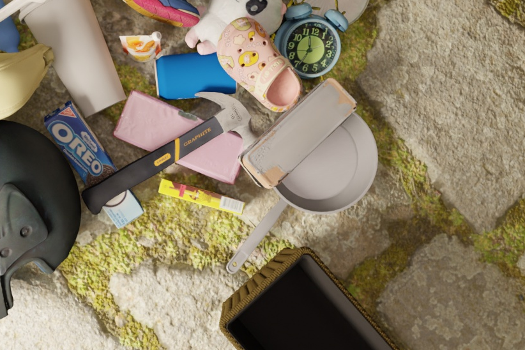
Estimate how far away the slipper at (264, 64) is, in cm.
96.3
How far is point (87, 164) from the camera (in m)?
0.964
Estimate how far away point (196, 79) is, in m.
0.989
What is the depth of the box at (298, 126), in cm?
98.3
